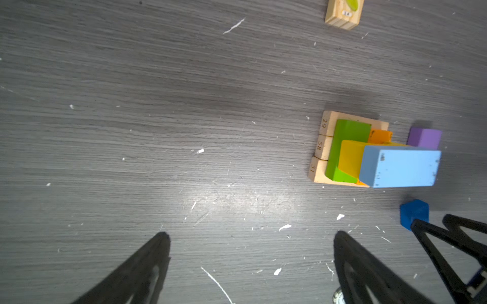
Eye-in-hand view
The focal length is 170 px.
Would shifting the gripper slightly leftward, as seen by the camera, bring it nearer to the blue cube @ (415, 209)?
No
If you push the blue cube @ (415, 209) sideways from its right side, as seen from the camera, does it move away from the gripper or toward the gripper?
Toward the gripper
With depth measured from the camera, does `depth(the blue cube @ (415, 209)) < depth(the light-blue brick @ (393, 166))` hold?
No
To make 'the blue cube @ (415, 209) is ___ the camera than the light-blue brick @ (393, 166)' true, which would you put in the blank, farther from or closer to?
Farther from
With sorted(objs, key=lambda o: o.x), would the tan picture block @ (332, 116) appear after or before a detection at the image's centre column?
After
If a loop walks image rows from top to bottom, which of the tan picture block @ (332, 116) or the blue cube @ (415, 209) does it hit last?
The blue cube
